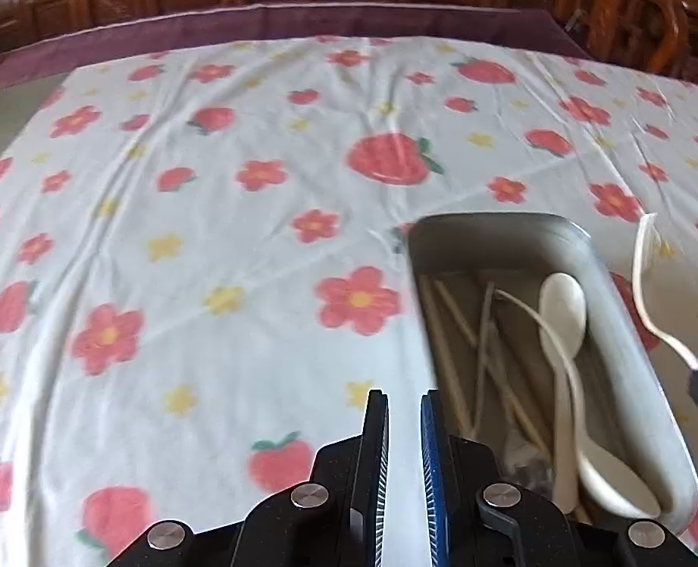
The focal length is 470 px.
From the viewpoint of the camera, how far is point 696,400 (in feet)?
0.440

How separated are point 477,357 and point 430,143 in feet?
0.751

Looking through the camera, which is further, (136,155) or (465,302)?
(136,155)

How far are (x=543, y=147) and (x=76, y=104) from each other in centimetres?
56.1

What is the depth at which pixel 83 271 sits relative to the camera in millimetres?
317

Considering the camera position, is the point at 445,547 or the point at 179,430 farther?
the point at 179,430

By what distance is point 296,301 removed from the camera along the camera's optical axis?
0.986ft

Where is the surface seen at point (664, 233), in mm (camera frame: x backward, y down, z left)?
(-350, -46, -282)

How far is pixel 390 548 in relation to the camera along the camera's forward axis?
20.2cm

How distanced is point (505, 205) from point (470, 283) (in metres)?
0.099

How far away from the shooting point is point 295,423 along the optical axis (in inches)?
9.74

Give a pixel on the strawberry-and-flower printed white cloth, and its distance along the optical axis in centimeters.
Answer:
(142, 230), 34.4 centimeters

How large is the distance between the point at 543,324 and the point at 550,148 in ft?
0.816

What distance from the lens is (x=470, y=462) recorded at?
0.295ft

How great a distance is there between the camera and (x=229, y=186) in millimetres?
376

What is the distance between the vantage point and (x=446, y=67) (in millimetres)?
537

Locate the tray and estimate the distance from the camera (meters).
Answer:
[612, 326], 0.239 meters

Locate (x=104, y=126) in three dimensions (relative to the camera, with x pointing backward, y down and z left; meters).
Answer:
(-0.452, -0.173, 0.278)
